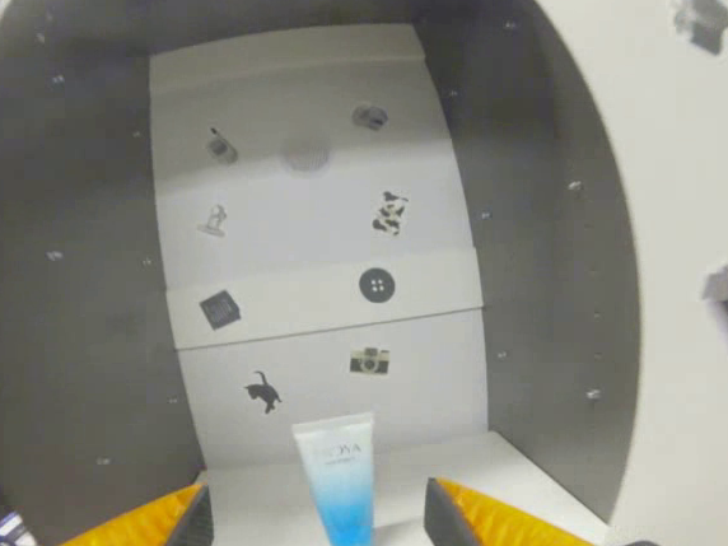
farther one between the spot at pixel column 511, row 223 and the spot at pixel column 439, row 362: spot at pixel column 439, row 362
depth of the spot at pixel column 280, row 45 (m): 0.46
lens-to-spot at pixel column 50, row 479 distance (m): 0.15
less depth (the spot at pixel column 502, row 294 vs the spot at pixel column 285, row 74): spot at pixel column 502, row 294
